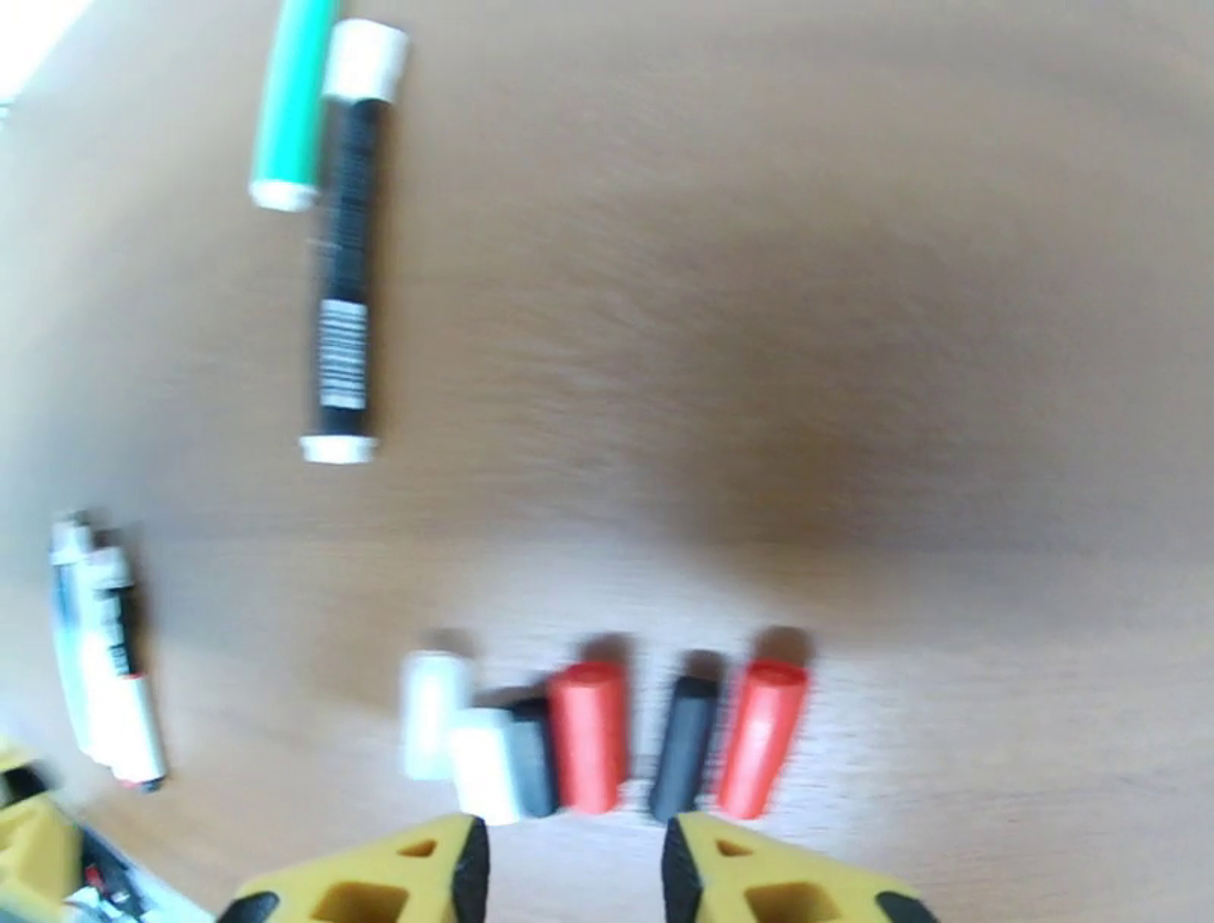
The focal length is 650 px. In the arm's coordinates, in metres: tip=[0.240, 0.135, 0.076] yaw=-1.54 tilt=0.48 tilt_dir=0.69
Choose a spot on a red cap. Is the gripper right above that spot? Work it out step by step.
Red cap: at (765, 715)
Spot straight below the gripper: (680, 690)
Gap right in the picture ≈ 0.021 m
Gap up in the picture ≈ -0.004 m
Picture right, in the arm's axes = (cos(yaw), sin(yaw)) = (cos(-1.54), sin(-1.54)) = (0.031, -1.000)
Picture up, in the arm's axes = (-sin(yaw), cos(yaw)) = (1.000, 0.031)
Move = gap right × picture right + gap up × picture up = 0.021 × (0.031, -1.000) + (-0.004) × (1.000, 0.031) = (-0.003, -0.021) m
New position = tip + move = (0.240, 0.135) + (-0.003, -0.021) = (0.237, 0.114) m
Distance to move = √((-0.003)² + (-0.021)²) = 0.021 m
Lined up (within 0.02 m)? 0.021 ≥ 0.02, so no
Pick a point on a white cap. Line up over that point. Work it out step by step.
White cap: at (483, 770)
Spot straight below the gripper: (680, 690)
Gap right in the picture ≈ -0.054 m
Gap up in the picture ≈ -0.030 m
Picture right, in the arm's axes = (cos(yaw), sin(yaw)) = (cos(-1.54), sin(-1.54)) = (0.031, -1.000)
Picture up, in the arm's axes = (-sin(yaw), cos(yaw)) = (1.000, 0.031)
Move = gap right × picture right + gap up × picture up = -0.054 × (0.031, -1.000) + (-0.030) × (1.000, 0.031) = (-0.032, 0.053) m
New position = tip + move = (0.240, 0.135) + (-0.032, 0.053) = (0.208, 0.188) m
Distance to move = √((-0.032)² + 0.053²) = 0.062 m
Lined up already (within 0.02 m)? 0.062 ≥ 0.02, so no
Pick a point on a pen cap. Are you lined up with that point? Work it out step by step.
Pen cap: at (436, 677)
Spot straight below the gripper: (680, 690)
Gap right in the picture ≈ -0.073 m
Gap up in the picture ≈ -0.009 m, ignoring height (the point only appears above the landing spot because of the viewpoint)
Picture right, in the arm's axes = (cos(yaw), sin(yaw)) = (cos(-1.54), sin(-1.54)) = (0.031, -1.000)
Picture up, in the arm's axes = (-sin(yaw), cos(yaw)) = (1.000, 0.031)
Move = gap right × picture right + gap up × picture up = -0.073 × (0.031, -1.000) + (-0.009) × (1.000, 0.031) = (-0.011, 0.073) m
New position = tip + move = (0.240, 0.135) + (-0.011, 0.073) = (0.229, 0.208) m
Distance to move = √((-0.011)² + 0.073²) = 0.074 m
Lined up (within 0.02 m)? 0.074 ≥ 0.02, so no
